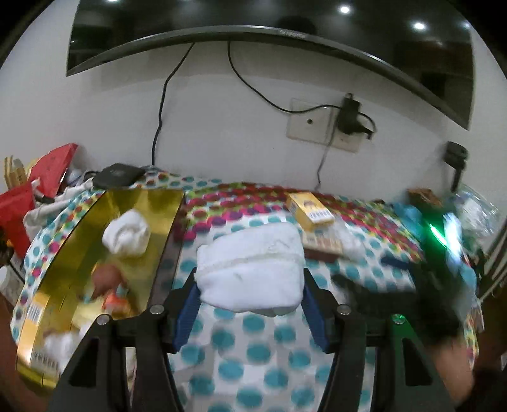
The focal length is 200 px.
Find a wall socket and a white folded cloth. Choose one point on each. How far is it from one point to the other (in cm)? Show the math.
Wall socket: pixel (330, 127), depth ≈ 35.0 cm
White folded cloth: pixel (250, 269), depth ≈ 8.8 cm
Offset in the image plane ≈ 27.1 cm
Depth offset = 35.0 - 8.8 = 26.2 cm
Total distance = √(offset in the image plane² + depth offset²) = √(27.1² + 26.2²) = 37.7 cm
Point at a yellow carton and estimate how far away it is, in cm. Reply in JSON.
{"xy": [309, 211], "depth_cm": 32.1}
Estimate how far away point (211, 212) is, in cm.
34.0
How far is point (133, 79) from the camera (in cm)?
29.7
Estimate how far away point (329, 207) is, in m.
0.395
